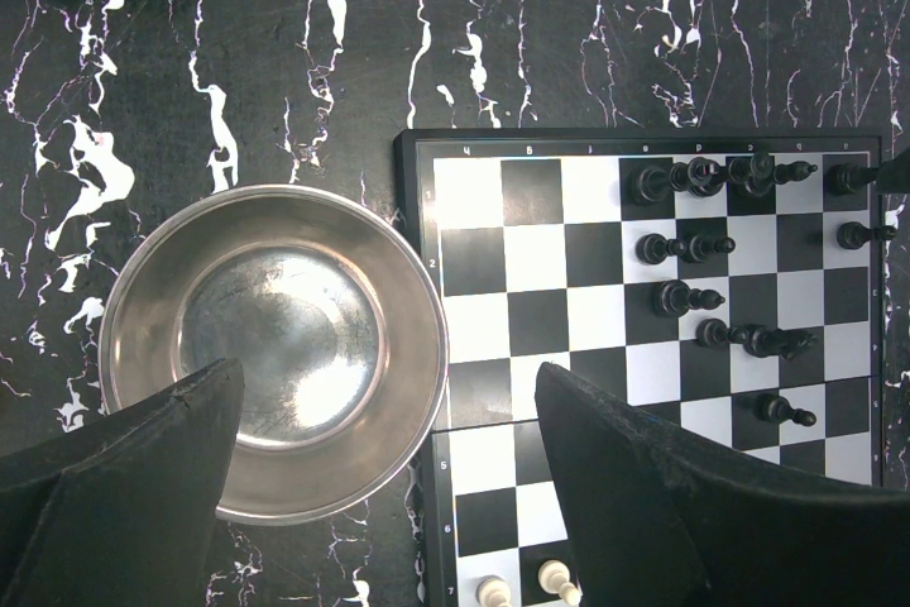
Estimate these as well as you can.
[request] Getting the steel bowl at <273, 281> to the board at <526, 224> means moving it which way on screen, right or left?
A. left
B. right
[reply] B
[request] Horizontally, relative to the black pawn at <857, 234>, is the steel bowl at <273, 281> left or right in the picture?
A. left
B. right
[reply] A
